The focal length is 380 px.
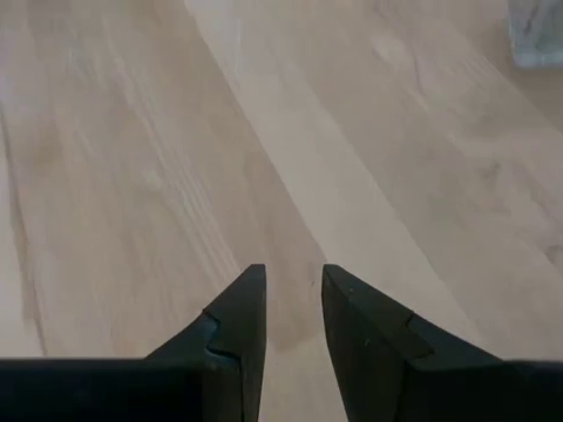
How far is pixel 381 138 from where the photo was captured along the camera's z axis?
0.229 metres

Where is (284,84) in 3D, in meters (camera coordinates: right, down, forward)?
(0.002, -0.086, 0.259)

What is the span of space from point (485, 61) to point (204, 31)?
0.654ft

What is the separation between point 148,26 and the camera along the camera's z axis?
1.028 feet

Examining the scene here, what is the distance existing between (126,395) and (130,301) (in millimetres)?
218

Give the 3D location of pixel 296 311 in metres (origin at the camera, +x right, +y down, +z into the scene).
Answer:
(0.008, 0.055, 0.207)

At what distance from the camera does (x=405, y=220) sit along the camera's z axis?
21.0 cm

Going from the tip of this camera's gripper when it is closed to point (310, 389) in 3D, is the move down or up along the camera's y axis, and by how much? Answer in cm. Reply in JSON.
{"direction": "down", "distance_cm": 7.2}

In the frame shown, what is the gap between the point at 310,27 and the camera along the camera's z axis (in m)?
0.270

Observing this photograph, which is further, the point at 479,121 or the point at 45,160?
the point at 45,160

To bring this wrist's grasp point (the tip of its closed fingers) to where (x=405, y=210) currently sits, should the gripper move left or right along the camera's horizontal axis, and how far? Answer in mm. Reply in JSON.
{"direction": "right", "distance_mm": 63}

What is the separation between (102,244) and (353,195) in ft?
0.555

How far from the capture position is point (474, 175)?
0.209 meters

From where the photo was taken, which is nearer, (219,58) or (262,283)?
(262,283)

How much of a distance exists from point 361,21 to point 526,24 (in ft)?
0.331

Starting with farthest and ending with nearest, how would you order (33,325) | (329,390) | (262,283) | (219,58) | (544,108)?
(219,58) > (33,325) > (544,108) > (329,390) > (262,283)

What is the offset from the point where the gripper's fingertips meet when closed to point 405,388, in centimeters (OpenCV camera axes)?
(1.5, 0.9, -5.0)

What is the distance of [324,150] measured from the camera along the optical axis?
0.772 feet

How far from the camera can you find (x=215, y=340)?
0.203 feet

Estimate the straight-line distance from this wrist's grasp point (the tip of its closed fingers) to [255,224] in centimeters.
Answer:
12.3

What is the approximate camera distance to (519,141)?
0.687 feet

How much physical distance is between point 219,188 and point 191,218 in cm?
2.7

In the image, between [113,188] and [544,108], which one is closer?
[544,108]

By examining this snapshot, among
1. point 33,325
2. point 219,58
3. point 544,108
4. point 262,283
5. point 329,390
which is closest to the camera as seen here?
point 262,283

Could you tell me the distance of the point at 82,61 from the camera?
32.0 cm

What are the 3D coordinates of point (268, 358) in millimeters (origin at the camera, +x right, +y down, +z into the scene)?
(-8, 79, 202)

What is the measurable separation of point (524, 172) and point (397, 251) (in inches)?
3.05
